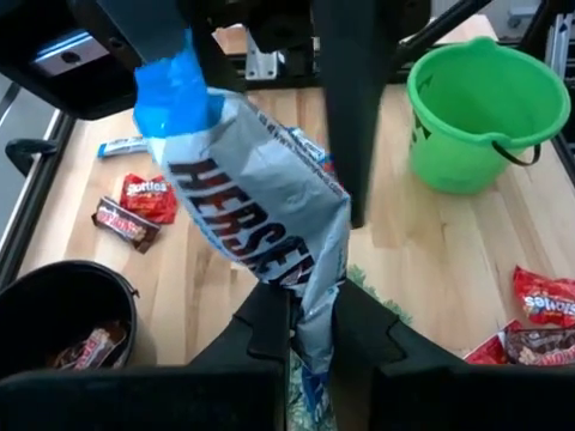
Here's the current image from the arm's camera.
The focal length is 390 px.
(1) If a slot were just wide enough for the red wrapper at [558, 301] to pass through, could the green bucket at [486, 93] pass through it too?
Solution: no
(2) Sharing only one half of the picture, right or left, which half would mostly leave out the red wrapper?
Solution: left
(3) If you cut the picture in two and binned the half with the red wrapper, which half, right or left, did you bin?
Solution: right
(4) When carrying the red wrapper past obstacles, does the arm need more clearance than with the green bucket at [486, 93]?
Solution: no
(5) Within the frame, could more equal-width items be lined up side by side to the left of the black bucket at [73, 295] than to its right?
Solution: no
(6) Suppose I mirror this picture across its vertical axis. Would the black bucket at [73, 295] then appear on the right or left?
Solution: right
